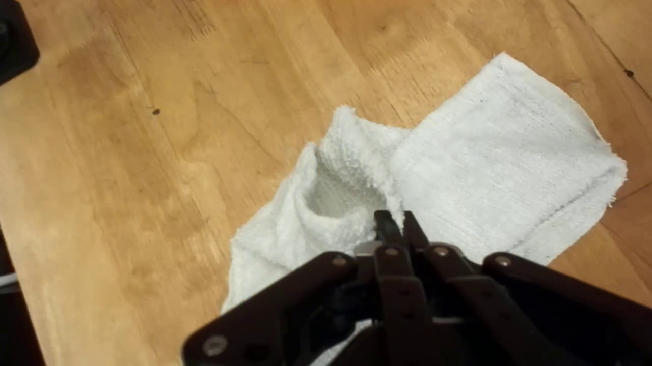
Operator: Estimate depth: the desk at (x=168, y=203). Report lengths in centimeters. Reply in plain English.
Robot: Approximately 27.8 cm.
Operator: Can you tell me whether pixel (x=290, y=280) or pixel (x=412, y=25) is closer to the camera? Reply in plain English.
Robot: Going with pixel (x=290, y=280).
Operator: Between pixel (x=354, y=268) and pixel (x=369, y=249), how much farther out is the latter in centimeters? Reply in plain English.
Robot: Estimated 2.2 cm.
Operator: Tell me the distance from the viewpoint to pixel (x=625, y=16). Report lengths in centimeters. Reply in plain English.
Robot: The camera is 26.0 cm from pixel (x=625, y=16).
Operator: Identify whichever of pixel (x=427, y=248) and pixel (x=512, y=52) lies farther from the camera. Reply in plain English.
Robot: It's pixel (x=512, y=52).
